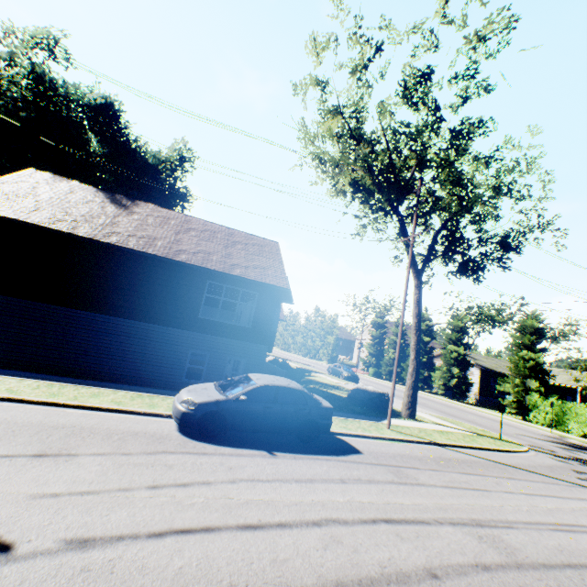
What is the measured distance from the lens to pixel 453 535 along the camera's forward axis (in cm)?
544

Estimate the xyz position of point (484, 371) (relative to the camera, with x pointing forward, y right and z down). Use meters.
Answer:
(37.34, 24.33, 9.98)

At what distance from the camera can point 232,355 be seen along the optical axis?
52.6 feet

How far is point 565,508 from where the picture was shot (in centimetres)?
783

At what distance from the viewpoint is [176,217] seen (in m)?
19.9

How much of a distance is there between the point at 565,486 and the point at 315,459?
8.91m

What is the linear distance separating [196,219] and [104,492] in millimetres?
18679

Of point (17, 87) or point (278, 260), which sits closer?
point (278, 260)

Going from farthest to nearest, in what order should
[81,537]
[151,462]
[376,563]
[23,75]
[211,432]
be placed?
[23,75] → [211,432] → [151,462] → [376,563] → [81,537]

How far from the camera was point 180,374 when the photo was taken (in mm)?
15102

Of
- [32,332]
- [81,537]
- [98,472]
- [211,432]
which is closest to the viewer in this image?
[81,537]

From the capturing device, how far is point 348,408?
641 inches

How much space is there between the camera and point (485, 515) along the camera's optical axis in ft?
21.3

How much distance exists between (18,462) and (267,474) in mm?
4483

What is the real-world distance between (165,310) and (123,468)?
10529mm

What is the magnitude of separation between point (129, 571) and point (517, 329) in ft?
118

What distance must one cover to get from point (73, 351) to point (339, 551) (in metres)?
14.4

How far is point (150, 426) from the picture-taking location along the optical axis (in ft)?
25.9

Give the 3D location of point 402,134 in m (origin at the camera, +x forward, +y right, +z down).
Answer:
(16.83, 6.23, -9.12)

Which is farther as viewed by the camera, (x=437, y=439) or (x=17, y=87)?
(x=17, y=87)

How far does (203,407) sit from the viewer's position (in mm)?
7938

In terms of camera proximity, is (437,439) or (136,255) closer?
(437,439)

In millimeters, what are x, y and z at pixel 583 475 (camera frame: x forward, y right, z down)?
(11672, 11544, 7240)
